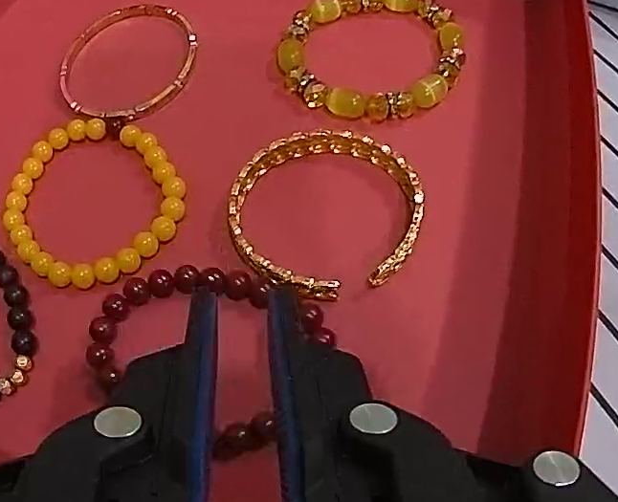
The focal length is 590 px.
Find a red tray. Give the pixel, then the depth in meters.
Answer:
[563, 112], 0.168 meters

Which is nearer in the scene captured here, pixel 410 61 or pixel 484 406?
pixel 484 406

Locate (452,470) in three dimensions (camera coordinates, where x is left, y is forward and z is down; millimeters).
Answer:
(-20, 74, 30)

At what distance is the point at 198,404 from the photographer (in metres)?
0.09

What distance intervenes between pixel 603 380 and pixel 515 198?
0.07 metres

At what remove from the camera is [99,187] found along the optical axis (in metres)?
0.19

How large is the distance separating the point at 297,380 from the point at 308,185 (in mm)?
103

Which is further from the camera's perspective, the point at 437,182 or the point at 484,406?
the point at 437,182

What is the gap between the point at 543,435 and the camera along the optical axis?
0.395 ft

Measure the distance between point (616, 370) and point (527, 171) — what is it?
2.82 inches

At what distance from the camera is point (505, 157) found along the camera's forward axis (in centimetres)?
19.3

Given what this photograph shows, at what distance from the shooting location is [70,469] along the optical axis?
6.8 centimetres

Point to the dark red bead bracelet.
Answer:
[162, 283]

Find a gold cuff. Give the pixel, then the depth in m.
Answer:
[315,207], 0.184 m

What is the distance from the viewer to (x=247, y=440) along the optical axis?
0.15 metres

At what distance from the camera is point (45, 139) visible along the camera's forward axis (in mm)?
192

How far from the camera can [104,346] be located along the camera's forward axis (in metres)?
0.16

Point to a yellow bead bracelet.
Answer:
(95,203)

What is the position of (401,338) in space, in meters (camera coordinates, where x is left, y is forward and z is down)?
(-0.026, 0.165, 0.025)

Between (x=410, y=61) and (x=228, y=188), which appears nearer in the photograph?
(x=228, y=188)

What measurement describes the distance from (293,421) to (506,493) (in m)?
0.03

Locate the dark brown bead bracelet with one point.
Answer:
(9, 312)
